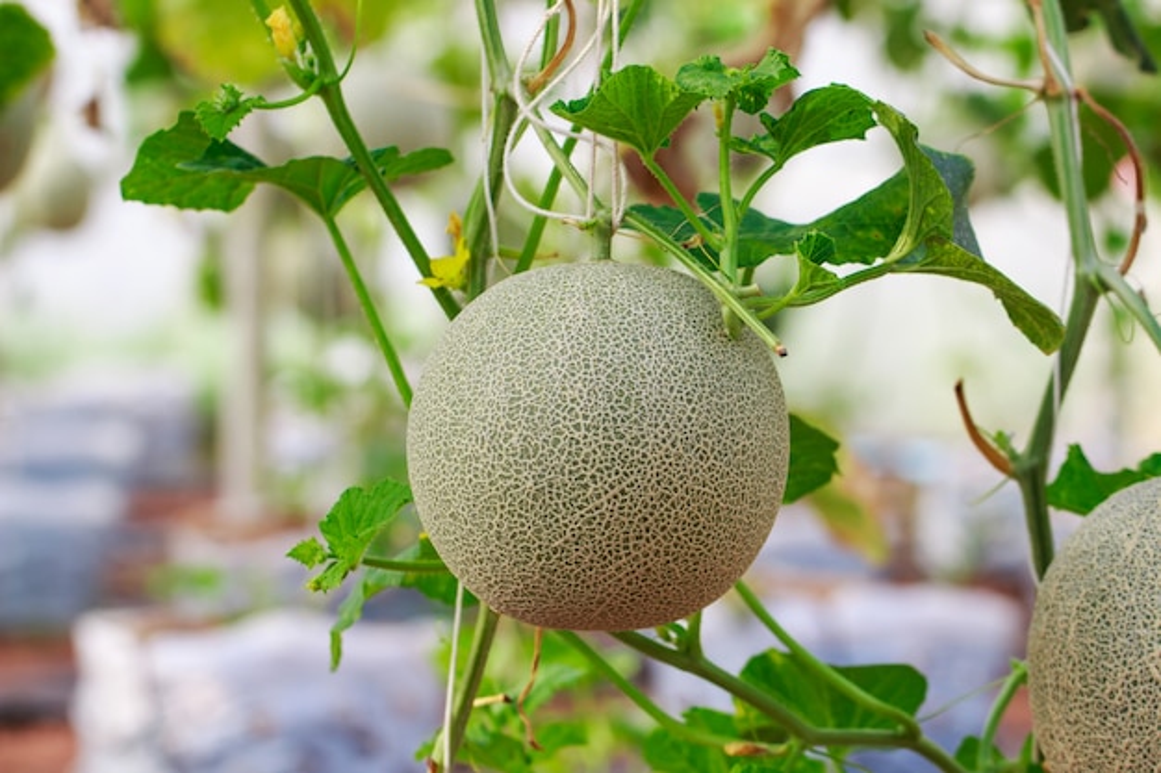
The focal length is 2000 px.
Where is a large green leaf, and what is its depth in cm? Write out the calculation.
Pixel: (236, 173)
Edge pixels: (132, 169), (444, 165)
Span in the image = sqrt((444 - 132)^2 + (169 - 165)^2) = 312 px
True span ≈ 14.0 cm
Distance from the camera = focal length * true span / span in the image = 2000 * 14.0 / 312 = 89.7 cm
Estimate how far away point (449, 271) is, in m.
0.809
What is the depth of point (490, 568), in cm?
74.1
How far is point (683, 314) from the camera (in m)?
0.740
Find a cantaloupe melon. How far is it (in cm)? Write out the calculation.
Pixel: (596, 447)
Edge pixels: (410, 436), (785, 458)
Span in the image = sqrt((785 - 410)^2 + (458 - 436)^2) = 376 px
True span ≈ 13.7 cm
Distance from the camera = focal length * true span / span in the image = 2000 * 13.7 / 376 = 72.9 cm
